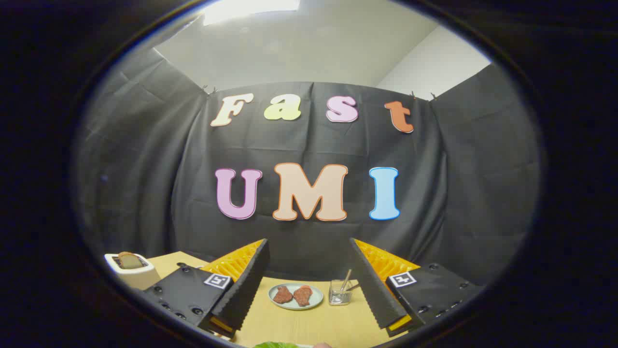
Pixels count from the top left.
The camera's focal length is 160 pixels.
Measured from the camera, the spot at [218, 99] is 81.6 cm away.
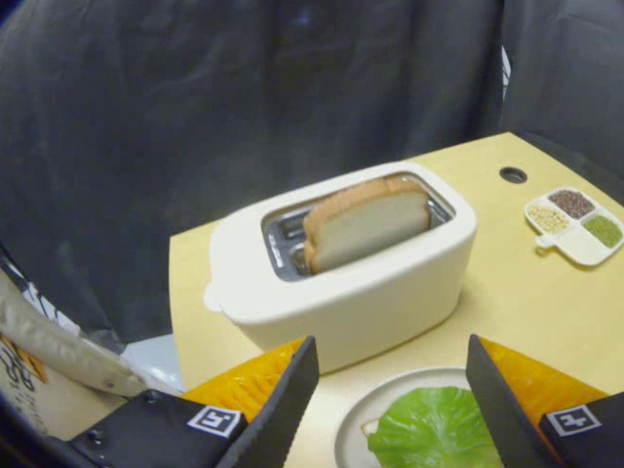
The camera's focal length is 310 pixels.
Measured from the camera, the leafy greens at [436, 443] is 19.9 cm away.
